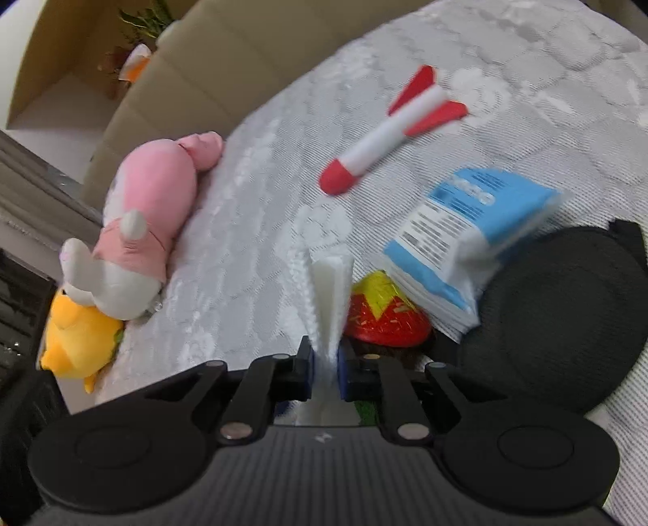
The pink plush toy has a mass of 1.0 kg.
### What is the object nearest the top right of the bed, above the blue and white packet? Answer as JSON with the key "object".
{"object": "toy rocket"}

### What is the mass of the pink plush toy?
The pink plush toy has a mass of 1.0 kg.

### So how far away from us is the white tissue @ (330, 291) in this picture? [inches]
Maybe 5 inches.

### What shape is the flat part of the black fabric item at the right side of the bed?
It is round.

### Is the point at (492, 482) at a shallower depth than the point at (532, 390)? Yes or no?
Yes

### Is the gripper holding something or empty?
The gripper is holding something white between its jaws.

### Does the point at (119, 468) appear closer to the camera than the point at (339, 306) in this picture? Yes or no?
Yes

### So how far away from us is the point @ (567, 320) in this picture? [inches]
Roughly 5 inches from the viewpoint.

